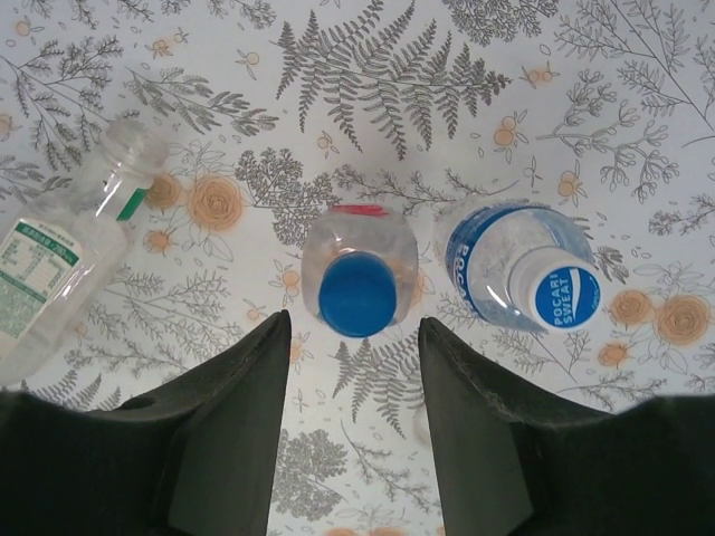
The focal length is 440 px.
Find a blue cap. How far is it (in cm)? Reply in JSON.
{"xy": [359, 289], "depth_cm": 15.5}
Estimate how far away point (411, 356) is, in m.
0.343
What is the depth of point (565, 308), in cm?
16.6
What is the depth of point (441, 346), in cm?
11.0
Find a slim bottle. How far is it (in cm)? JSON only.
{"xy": [68, 239], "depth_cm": 27.8}
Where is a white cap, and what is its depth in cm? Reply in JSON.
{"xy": [554, 287], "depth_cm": 16.5}
